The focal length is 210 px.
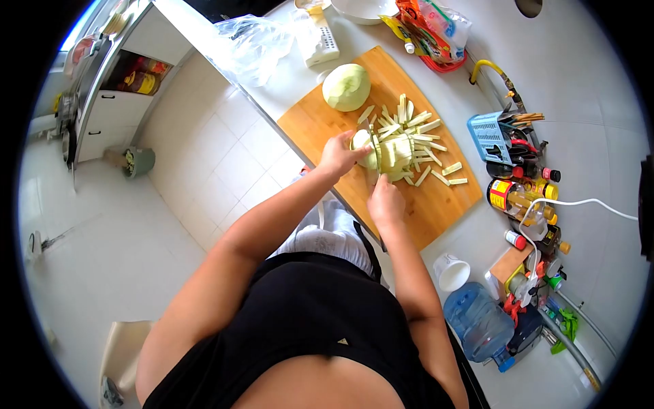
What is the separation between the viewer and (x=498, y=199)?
19.62 inches

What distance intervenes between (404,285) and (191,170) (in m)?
1.61

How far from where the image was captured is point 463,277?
1.842 feet

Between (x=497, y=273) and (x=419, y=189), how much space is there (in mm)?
483

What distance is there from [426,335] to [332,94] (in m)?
0.50

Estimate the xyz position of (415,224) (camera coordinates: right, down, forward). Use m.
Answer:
(0.228, 0.046, 0.575)

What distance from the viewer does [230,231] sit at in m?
0.30

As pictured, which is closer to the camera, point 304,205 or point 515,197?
point 304,205

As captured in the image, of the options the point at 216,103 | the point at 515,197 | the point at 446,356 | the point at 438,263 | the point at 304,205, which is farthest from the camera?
the point at 216,103

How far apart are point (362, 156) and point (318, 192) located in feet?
0.39

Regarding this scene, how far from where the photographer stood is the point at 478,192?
1.817ft

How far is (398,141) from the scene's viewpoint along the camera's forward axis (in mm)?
466

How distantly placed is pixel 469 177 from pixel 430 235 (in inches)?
8.67

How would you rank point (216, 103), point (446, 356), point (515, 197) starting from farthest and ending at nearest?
point (216, 103) → point (515, 197) → point (446, 356)

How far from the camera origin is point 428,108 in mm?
483

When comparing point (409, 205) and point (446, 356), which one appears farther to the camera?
point (409, 205)

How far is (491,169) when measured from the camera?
52.2cm

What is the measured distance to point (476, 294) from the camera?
0.64m

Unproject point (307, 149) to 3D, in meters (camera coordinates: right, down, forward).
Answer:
(-0.075, -0.150, 0.512)

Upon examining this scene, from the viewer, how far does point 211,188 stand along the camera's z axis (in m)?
1.36

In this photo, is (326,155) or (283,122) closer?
(326,155)

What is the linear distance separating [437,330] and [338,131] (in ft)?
1.59

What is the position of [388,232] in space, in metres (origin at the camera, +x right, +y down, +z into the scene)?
(0.101, 0.045, 0.396)
